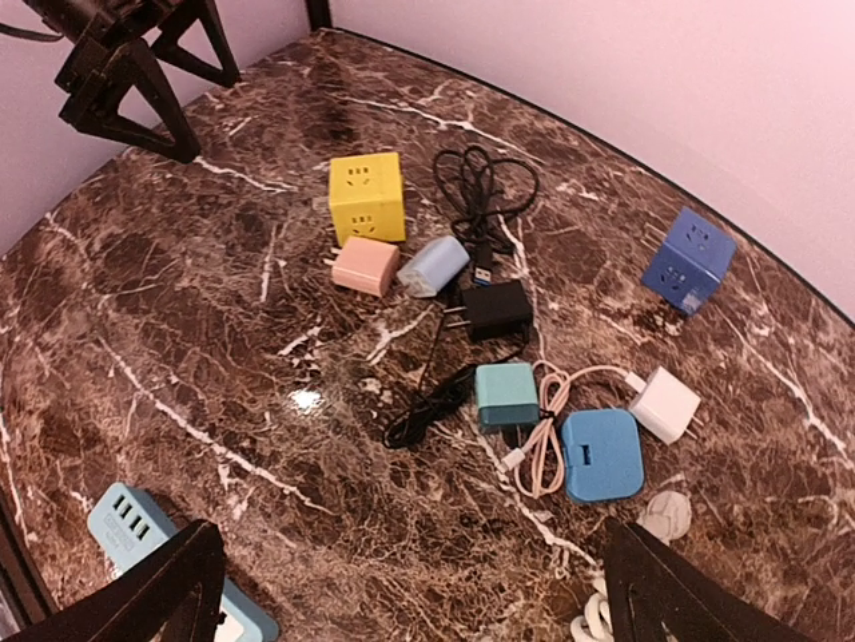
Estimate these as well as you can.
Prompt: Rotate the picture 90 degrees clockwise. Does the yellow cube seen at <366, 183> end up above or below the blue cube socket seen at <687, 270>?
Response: above

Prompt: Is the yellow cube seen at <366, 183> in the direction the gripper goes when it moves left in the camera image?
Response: yes

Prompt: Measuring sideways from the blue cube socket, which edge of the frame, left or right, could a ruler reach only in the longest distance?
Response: left

